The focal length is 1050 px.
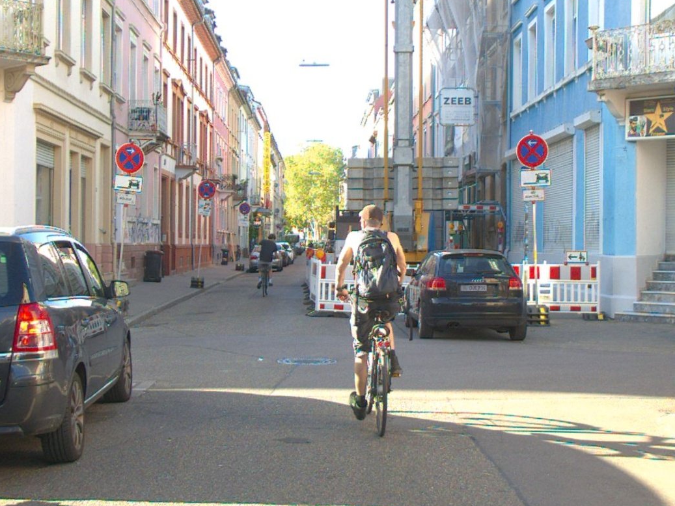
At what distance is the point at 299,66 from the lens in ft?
152

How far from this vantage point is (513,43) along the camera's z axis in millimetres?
31865

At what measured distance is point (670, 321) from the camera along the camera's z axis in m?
19.5

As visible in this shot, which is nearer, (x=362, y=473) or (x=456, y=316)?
(x=362, y=473)

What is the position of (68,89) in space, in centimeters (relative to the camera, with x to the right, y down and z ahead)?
(-645, -375, 2514)

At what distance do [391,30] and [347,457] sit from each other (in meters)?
22.8

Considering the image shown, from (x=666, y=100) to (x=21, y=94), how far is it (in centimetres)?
1259

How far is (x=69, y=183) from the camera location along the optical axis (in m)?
25.1

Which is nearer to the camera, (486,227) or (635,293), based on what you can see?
(635,293)

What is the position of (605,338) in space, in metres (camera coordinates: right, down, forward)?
(4.31, 1.31, 16.98)

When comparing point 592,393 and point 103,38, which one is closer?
point 592,393

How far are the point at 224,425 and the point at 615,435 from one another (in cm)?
324

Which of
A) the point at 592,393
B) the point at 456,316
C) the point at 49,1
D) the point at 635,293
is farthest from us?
the point at 49,1

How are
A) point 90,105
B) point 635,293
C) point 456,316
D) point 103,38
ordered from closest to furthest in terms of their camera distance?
point 456,316
point 635,293
point 90,105
point 103,38

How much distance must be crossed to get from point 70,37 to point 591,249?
42.9 feet

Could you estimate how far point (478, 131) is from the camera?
32209 mm

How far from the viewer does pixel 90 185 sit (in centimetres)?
2807

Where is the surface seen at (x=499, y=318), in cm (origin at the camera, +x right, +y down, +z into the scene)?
(258, 99, 1676)

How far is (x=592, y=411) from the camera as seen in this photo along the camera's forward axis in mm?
9849

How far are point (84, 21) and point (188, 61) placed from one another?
22.0 metres

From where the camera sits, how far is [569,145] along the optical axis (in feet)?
81.1

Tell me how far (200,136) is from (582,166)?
109 feet

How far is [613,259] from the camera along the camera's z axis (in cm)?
2094
